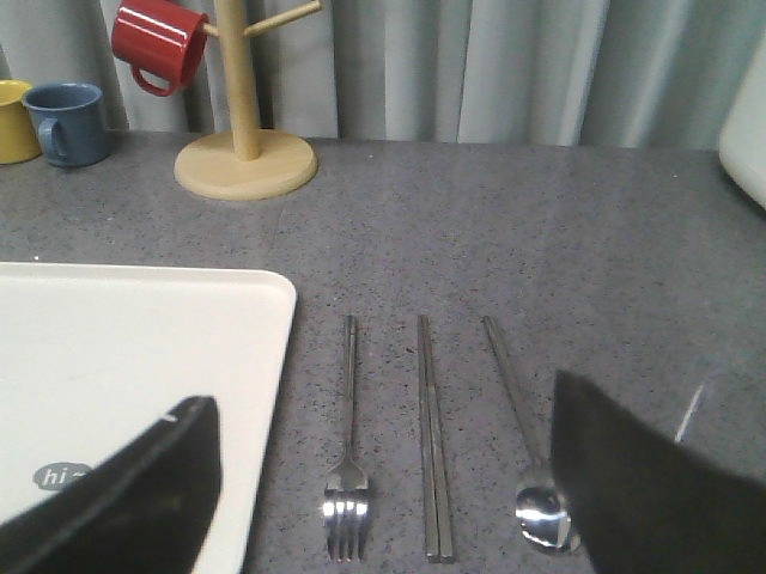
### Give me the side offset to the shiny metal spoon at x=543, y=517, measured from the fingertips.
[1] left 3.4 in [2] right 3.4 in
2

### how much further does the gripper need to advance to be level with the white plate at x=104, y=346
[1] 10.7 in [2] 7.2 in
1

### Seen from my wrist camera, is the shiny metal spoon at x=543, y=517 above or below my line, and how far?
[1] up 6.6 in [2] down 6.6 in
2

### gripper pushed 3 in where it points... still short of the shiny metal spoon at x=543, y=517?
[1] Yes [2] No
1

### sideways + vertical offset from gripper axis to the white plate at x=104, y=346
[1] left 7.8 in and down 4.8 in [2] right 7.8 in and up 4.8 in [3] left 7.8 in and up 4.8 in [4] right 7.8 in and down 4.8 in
1

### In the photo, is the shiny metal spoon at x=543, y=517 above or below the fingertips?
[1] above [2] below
2

